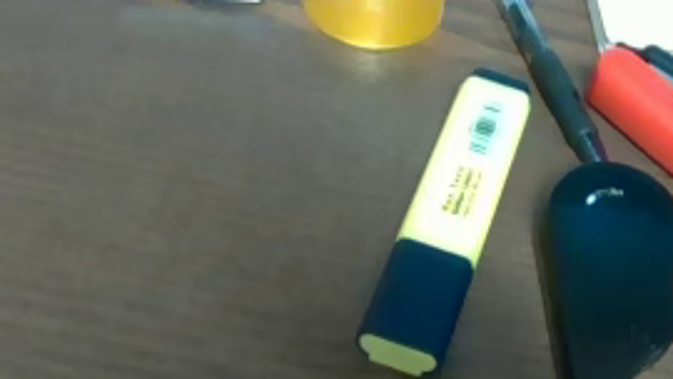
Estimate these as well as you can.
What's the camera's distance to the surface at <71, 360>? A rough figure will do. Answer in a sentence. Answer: It's roughly 9 inches from the lens.
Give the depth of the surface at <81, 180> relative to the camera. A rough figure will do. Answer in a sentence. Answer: I'd say 10 inches.
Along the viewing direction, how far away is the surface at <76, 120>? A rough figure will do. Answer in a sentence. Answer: The depth is 11 inches.
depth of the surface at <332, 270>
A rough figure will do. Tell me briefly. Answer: 10 inches from the camera.
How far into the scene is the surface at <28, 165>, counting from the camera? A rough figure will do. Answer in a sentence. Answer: That's 10 inches.
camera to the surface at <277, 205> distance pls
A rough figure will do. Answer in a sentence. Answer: I'd say 10 inches.
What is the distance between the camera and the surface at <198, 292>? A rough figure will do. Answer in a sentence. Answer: It's about 9 inches away.
